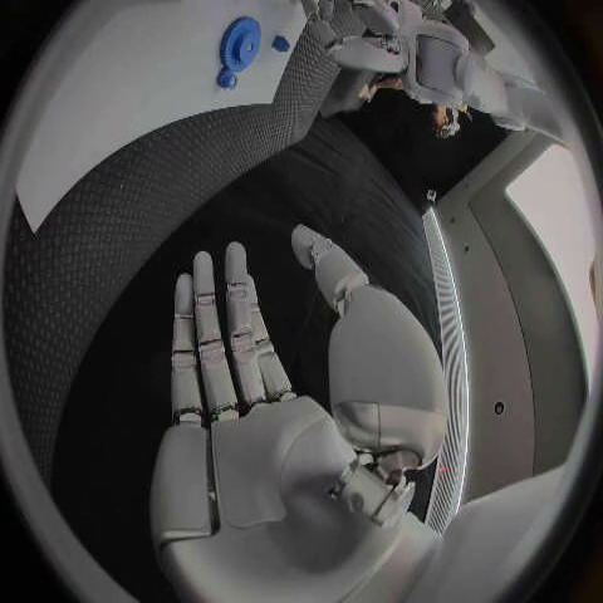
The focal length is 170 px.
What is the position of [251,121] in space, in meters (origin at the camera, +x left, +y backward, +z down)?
(0.087, -0.250, -0.278)

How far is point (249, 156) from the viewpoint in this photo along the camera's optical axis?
1.096ft

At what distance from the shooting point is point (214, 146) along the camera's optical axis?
0.210 m

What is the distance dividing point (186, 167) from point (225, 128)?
0.084m

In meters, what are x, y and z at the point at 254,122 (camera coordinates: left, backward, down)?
(0.085, -0.259, -0.285)

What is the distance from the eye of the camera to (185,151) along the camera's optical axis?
0.164 m

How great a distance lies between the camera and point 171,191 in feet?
0.605

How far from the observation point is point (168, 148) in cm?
13.6

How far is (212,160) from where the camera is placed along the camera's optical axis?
23.0 cm

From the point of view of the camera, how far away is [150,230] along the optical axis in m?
0.181

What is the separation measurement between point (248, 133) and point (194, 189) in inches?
5.69

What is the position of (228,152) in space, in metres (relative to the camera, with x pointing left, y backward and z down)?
(0.128, -0.254, -0.222)

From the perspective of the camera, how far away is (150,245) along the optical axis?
0.197 metres

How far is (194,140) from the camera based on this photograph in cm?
16.5
